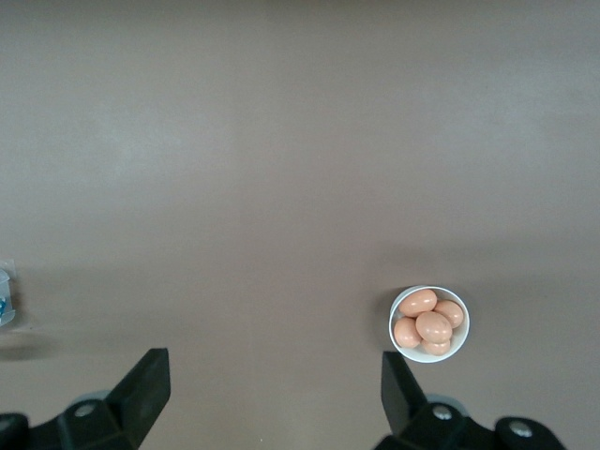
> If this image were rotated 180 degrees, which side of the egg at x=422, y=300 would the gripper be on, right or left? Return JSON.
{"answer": "right"}
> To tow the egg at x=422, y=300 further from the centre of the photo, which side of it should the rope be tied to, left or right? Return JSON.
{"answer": "right"}
